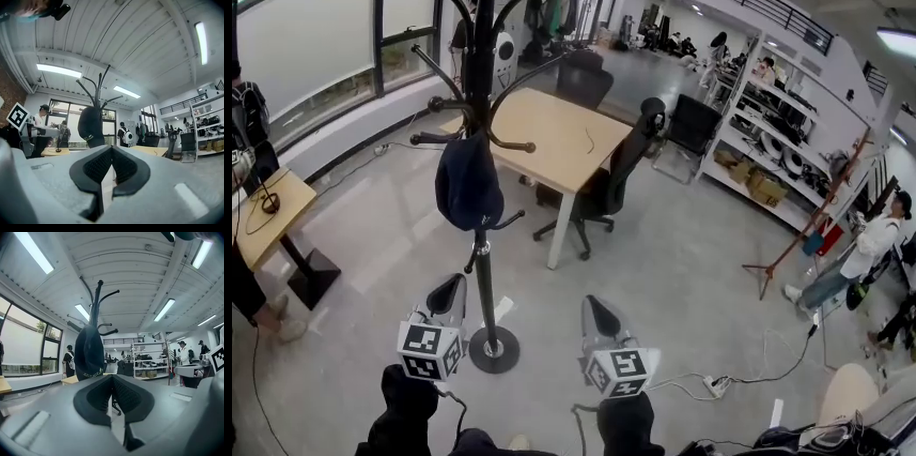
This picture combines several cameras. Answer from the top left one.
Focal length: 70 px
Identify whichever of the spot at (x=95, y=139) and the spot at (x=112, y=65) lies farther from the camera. spot at (x=112, y=65)
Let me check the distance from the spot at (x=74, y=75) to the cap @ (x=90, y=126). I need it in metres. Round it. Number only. 1.7
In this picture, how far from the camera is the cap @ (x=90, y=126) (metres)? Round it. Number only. 0.4
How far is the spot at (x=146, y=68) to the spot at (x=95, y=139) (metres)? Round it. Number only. 2.2
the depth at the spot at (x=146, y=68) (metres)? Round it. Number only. 1.6
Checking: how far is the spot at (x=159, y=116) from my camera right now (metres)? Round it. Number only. 4.9
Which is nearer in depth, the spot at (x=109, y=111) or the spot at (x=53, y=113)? spot at (x=53, y=113)
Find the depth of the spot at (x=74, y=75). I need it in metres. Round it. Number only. 1.4
